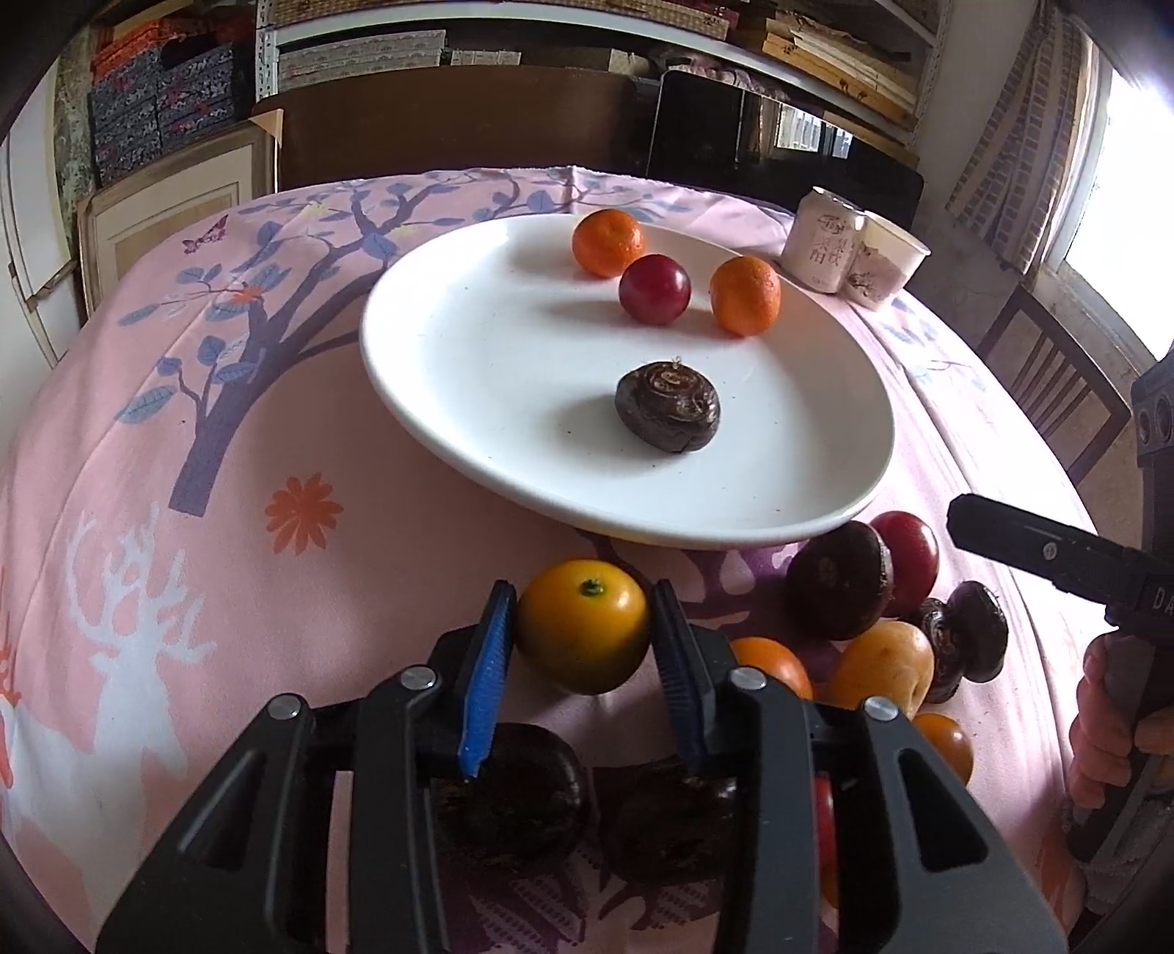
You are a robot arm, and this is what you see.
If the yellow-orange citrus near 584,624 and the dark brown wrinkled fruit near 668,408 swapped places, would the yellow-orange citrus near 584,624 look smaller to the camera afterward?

yes

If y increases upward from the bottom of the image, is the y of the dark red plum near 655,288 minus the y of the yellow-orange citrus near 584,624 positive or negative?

positive

